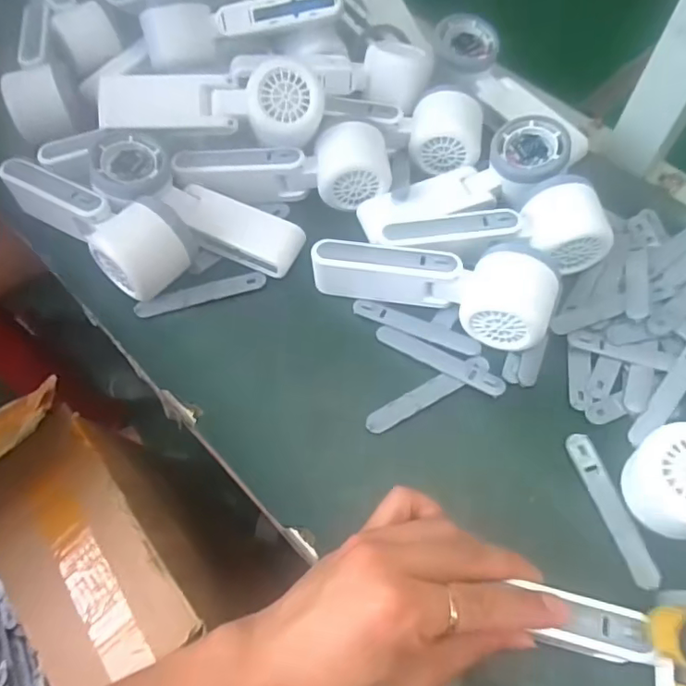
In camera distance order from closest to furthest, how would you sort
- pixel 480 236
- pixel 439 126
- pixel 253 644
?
pixel 253 644, pixel 480 236, pixel 439 126

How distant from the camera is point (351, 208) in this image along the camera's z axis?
0.455m

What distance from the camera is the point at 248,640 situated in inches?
11.73

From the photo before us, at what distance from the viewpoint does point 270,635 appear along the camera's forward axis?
0.959 feet

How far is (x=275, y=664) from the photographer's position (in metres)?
0.281

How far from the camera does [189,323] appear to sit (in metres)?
0.410

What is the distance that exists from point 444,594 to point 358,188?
294mm

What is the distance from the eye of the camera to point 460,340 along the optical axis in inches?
15.89

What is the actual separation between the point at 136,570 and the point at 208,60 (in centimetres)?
45.6

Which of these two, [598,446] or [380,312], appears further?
[380,312]

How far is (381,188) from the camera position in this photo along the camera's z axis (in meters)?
0.443

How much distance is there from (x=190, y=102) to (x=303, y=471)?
0.280 m

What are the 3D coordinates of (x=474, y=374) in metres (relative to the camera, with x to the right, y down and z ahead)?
(0.089, 0.022, 0.386)

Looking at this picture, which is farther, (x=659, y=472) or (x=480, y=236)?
(x=480, y=236)

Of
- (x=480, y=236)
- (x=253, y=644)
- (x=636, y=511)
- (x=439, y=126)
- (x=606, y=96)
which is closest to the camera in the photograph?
(x=253, y=644)

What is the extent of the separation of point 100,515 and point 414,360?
0.367m

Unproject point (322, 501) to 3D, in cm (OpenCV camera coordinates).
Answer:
(-1.3, 9.8, 35.5)

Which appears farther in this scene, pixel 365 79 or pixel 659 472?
pixel 365 79

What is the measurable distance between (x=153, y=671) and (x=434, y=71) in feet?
1.555

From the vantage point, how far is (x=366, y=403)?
38.3 centimetres

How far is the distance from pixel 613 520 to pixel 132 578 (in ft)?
1.350

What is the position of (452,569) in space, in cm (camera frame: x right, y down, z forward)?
(5.4, 11.1, 28.1)

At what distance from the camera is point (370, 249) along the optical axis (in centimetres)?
39.6
